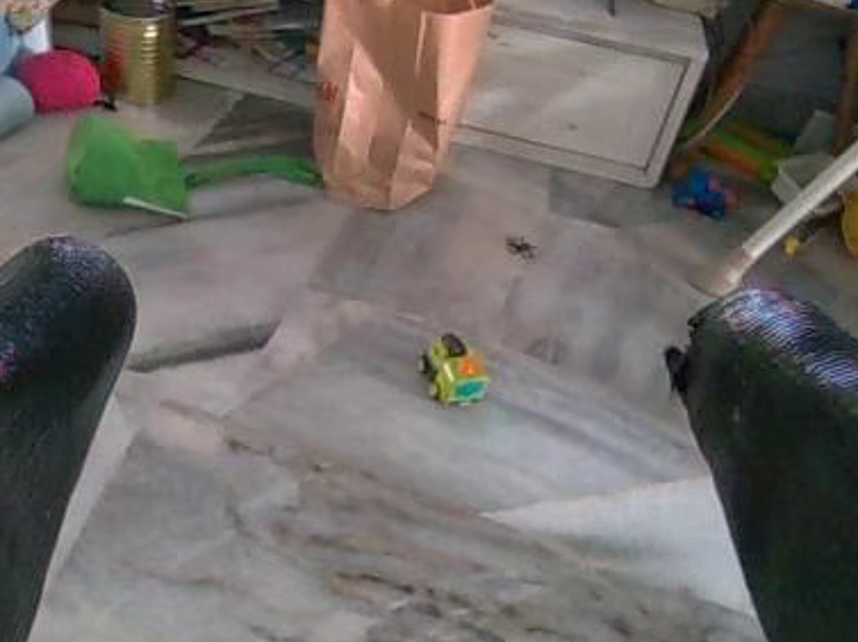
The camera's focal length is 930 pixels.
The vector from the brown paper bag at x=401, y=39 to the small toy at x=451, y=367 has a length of 1.8ft.
